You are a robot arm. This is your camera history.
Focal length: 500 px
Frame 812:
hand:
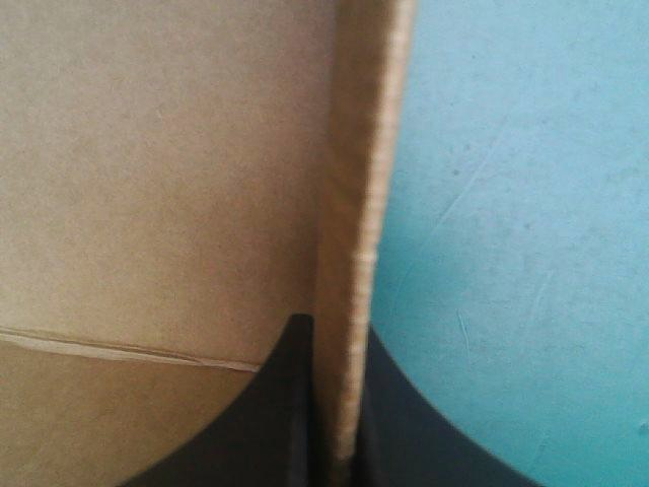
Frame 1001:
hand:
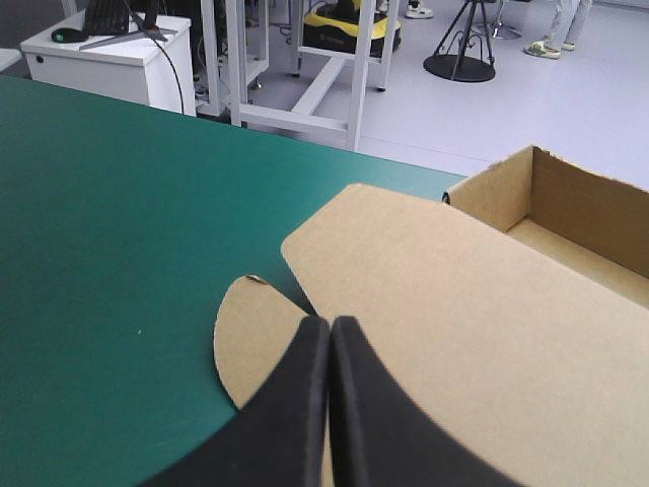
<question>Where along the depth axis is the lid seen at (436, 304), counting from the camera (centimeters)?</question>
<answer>44.9</answer>
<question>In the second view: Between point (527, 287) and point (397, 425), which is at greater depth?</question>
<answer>point (527, 287)</answer>
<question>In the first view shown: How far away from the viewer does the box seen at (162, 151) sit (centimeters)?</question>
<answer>17.2</answer>
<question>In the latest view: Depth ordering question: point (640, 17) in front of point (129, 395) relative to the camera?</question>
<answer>no</answer>
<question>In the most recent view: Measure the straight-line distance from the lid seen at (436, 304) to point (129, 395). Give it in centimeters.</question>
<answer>27.4</answer>
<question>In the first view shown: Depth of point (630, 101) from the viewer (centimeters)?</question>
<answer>16.9</answer>
